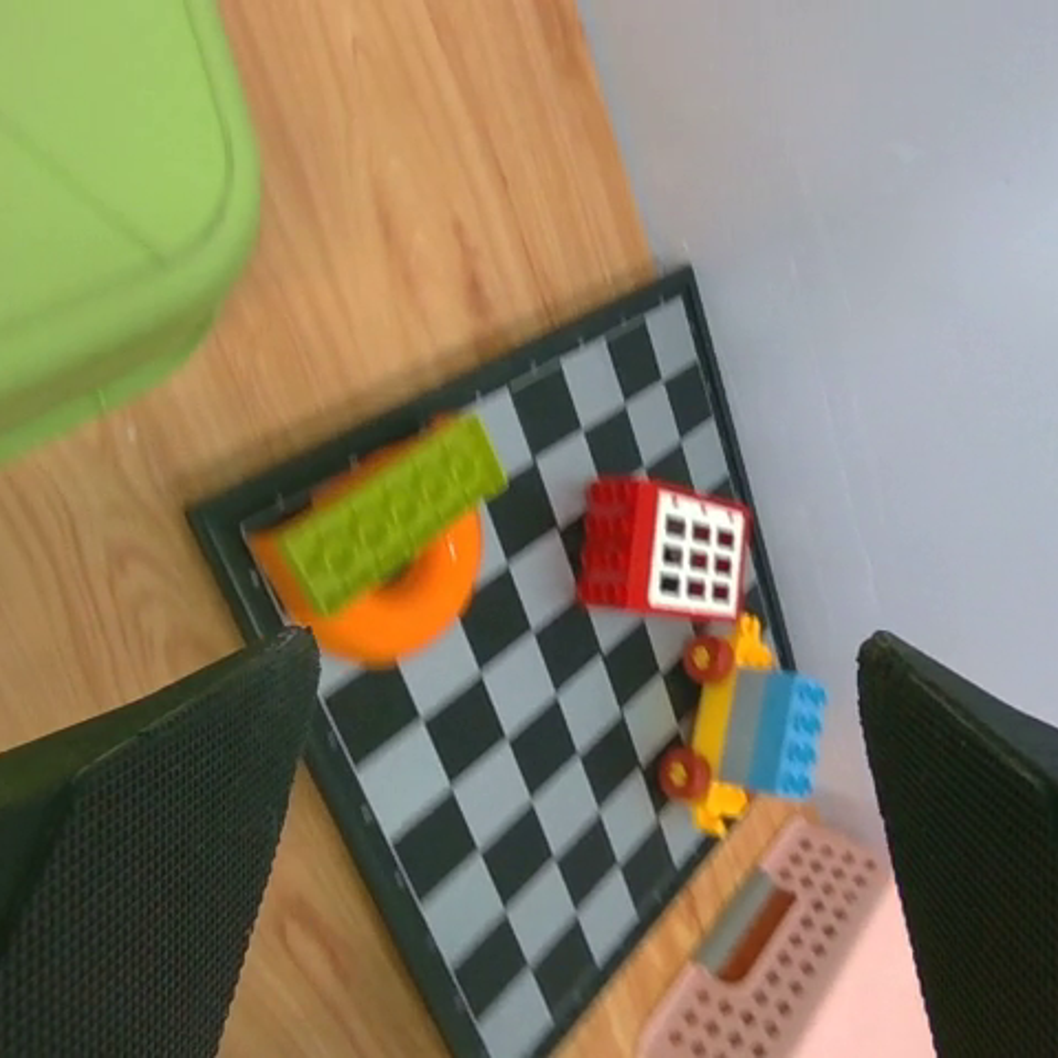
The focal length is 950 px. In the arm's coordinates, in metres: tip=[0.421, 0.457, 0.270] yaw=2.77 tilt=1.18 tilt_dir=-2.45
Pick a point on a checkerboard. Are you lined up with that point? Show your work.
Checkerboard: pixel (512, 816)
Where the gripper would land, going straight down: (41, 616)
Error right in the picture: about 0.194 m
Error up in the picture: about -0.095 m
Picture right, in the arm's axes = (cos(yaw), sin(yaw)) = (cos(2.77), sin(2.77)) = (-0.932, 0.363)
Picture up, in the arm's axes = (-sin(yaw), cos(yaw)) = (-0.363, -0.932)
Move = error right * picture right + error up * picture up = 0.194 * (-0.932, 0.363) + (-0.095) * (-0.363, -0.932) = (-0.146, 0.159) m
New position = tip + move = (0.421, 0.457) + (-0.146, 0.159) = (0.275, 0.616) m
Length of the move = sqrt((-0.146)^2 + 0.159^2) = 0.216 m
Lined up (within 0.02 m)? 0.216 >= 0.02, so no
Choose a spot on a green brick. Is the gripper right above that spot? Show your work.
Green brick: pixel (397, 510)
Where the gripper would land, going straight down: (41, 616)
Error right in the picture: about 0.104 m
Error up in the picture: about 0.038 m
Picture right, in the arm's axes = (cos(yaw), sin(yaw)) = (cos(2.77), sin(2.77)) = (-0.932, 0.363)
Picture up, in the arm's axes = (-sin(yaw), cos(yaw)) = (-0.363, -0.932)
Move = error right * picture right + error up * picture up = 0.104 * (-0.932, 0.363) + 0.038 * (-0.363, -0.932) = (-0.111, 0.002) m
New position = tip + move = (0.421, 0.457) + (-0.111, 0.002) = (0.310, 0.459) m
Length of the move = sqrt((-0.111)^2 + 0.002^2) = 0.111 m
Lined up (within 0.02 m)? 0.111 >= 0.02, so no
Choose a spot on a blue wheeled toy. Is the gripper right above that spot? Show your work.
Blue wheeled toy: pixel (752, 735)
Where the gripper would land, going straight down: (41, 616)
Error right in the picture: about 0.322 m
Error up in the picture: about -0.068 m
Picture right, in the arm's axes = (cos(yaw), sin(yaw)) = (cos(2.77), sin(2.77)) = (-0.932, 0.363)
Picture up, in the arm's axes = (-sin(yaw), cos(yaw)) = (-0.363, -0.932)
Move = error right * picture right + error up * picture up = 0.322 * (-0.932, 0.363) + (-0.068) * (-0.363, -0.932) = (-0.275, 0.180) m
New position = tip + move = (0.421, 0.457) + (-0.275, 0.180) = (0.146, 0.637) m
Length of the move = sqrt((-0.275)^2 + 0.180^2) = 0.329 m
Lined up (within 0.02 m)? 0.329 >= 0.02, so no
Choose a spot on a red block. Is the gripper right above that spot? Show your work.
Red block: pixel (666, 547)
Where the gripper would land, going straight down: (41, 616)
Error right in the picture: about 0.259 m
Error up in the picture: about 0.030 m
Picture right, in the arm's axes = (cos(yaw), sin(yaw)) = (cos(2.77), sin(2.77)) = (-0.932, 0.363)
Picture up, in the arm's axes = (-sin(yaw), cos(yaw)) = (-0.363, -0.932)
Move = error right * picture right + error up * picture up = 0.259 * (-0.932, 0.363) + 0.030 * (-0.363, -0.932) = (-0.252, 0.066) m
New position = tip + move = (0.421, 0.457) + (-0.252, 0.066) = (0.169, 0.523) m
Length of the move = sqrt((-0.252)^2 + 0.066^2) = 0.260 m
Lined up (within 0.02 m)? 0.260 >= 0.02, so no
